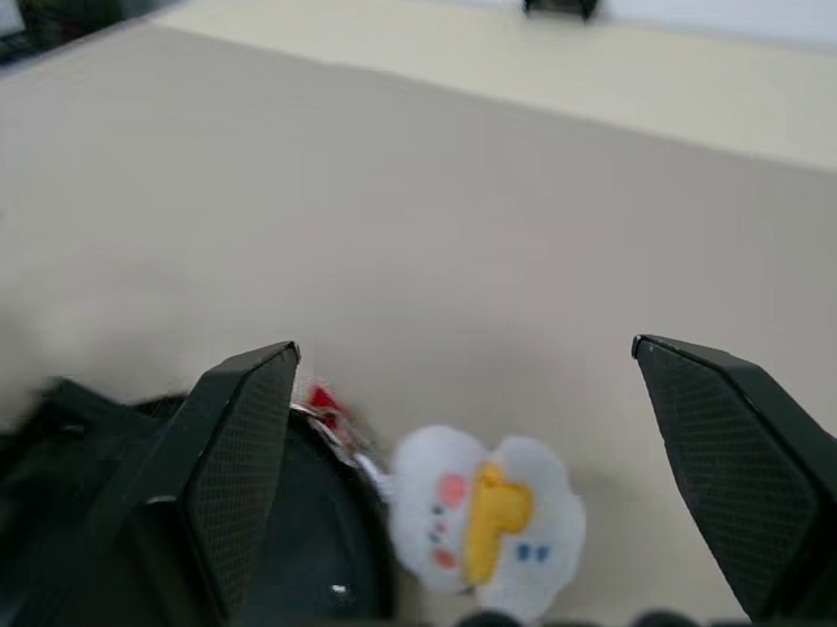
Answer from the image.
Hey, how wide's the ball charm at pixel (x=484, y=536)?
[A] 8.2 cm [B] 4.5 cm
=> [B]
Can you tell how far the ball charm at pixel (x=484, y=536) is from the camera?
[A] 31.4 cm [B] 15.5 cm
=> [B]
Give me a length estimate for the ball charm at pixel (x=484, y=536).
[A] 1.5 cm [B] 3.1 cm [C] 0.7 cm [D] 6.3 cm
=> [D]
